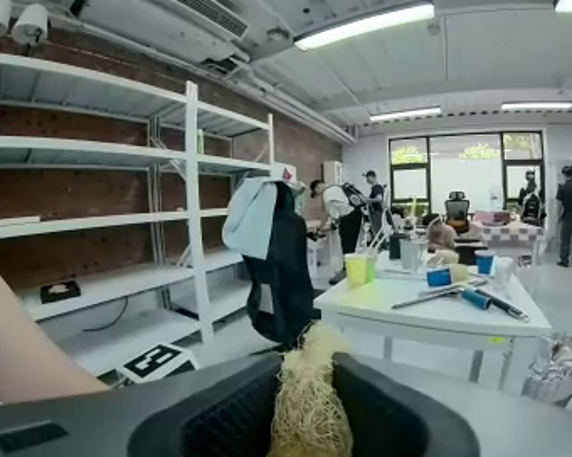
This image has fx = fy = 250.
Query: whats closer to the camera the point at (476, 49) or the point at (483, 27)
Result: The point at (483, 27).
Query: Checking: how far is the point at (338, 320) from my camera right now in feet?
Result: Approximately 2.2 ft.
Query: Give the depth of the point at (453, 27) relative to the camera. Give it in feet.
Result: Approximately 6.2 ft.
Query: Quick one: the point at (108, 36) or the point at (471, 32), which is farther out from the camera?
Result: The point at (471, 32).
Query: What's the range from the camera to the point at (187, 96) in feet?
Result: Approximately 5.7 ft.
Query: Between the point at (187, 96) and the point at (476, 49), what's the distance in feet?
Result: Approximately 10.7 ft.
